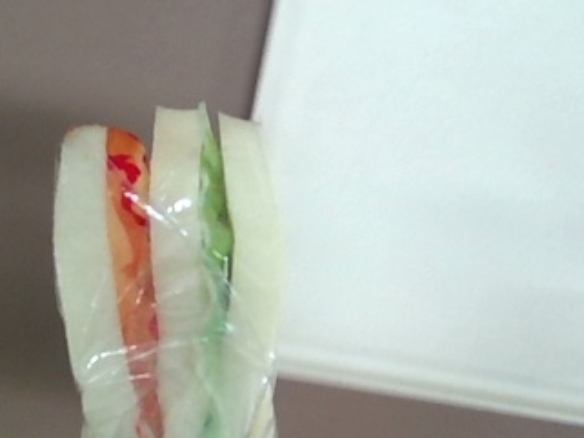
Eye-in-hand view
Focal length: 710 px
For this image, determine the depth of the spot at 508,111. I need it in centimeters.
around 38.0 cm
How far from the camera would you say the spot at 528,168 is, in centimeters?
around 38.7 cm
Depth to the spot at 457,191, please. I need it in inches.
around 15.3 in
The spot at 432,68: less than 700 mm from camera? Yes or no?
yes
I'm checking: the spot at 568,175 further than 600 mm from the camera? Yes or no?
no
